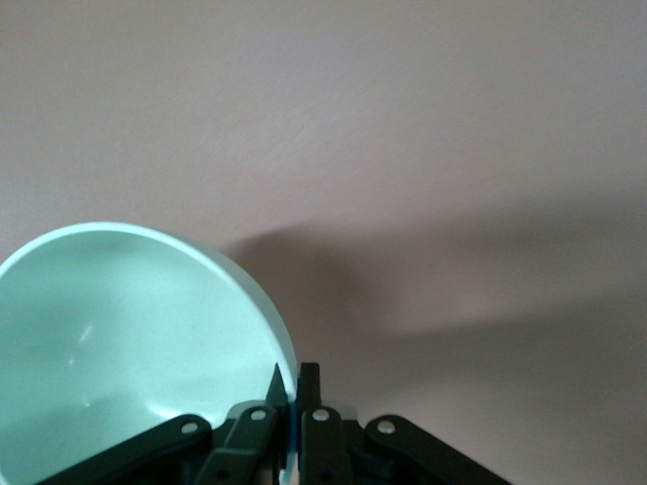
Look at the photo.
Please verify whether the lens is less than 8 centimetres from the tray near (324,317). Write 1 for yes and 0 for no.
No tray in view, so I can't say.
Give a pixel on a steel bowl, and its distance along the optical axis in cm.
This image doesn't seem to have a steel bowl in it.
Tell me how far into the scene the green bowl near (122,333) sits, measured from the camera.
18.0 centimetres
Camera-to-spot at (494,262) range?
21.0 centimetres
